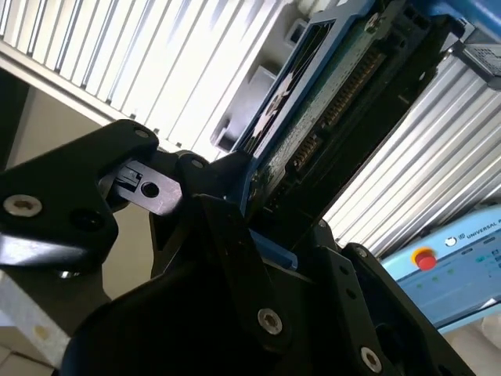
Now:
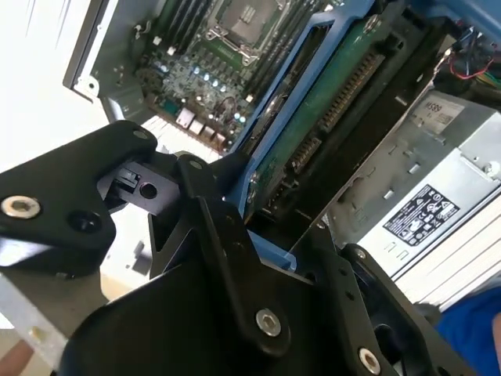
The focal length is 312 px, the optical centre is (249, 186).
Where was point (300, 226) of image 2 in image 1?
moved
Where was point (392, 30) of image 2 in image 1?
moved
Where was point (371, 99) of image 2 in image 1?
moved
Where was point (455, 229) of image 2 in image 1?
out of view
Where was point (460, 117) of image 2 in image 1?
out of view
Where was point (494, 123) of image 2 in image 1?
out of view
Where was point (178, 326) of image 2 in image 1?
on the gripper
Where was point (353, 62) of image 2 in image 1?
moved
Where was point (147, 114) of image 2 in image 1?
out of view
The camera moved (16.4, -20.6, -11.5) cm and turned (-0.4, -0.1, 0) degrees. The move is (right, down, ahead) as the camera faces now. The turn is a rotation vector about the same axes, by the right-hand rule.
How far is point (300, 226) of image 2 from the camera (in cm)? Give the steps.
In image 1: it moved, so can't triangulate
Depth: about 12.6 cm
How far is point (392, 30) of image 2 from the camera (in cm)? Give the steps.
In image 1: it moved, so can't triangulate
Depth: about 10.5 cm
